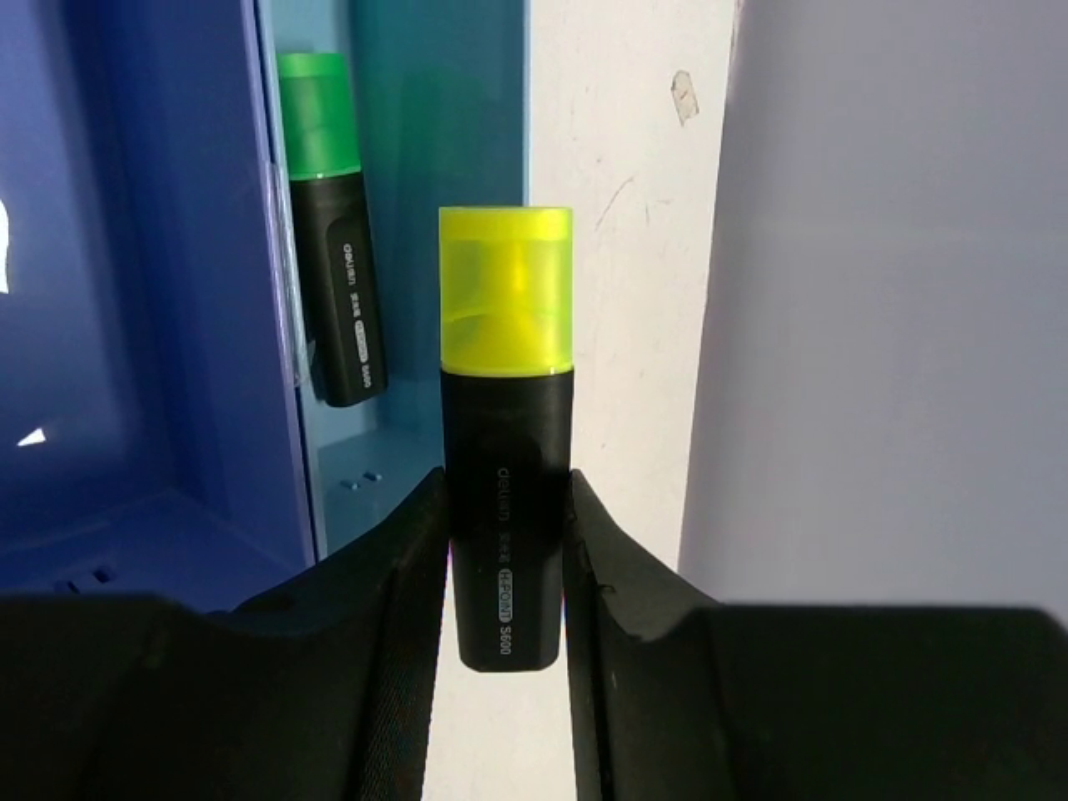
Question: Determine whether the yellow highlighter near (506,257) is narrower than 2 in. (Y/N)
Answer: Y

Question: Compute the depth of the yellow highlighter near (506,257) in camera coordinates. (in inches) Roughly is fine.
Answer: 5 in

